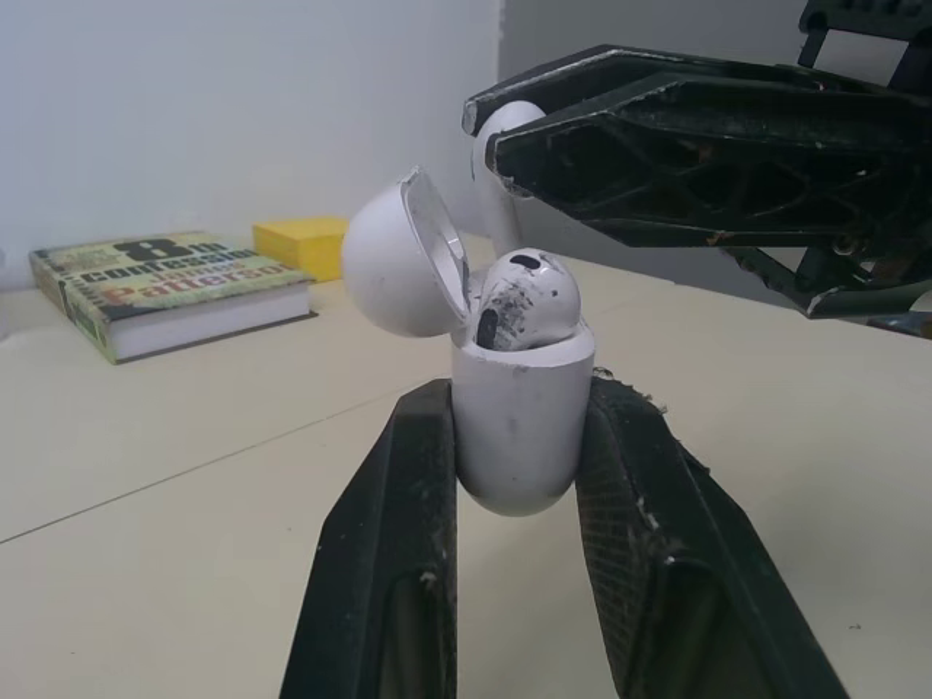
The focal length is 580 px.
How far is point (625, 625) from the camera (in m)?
0.067
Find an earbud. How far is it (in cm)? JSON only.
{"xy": [529, 302], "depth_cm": 7.5}
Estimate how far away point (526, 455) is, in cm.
7.7
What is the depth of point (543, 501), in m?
0.082
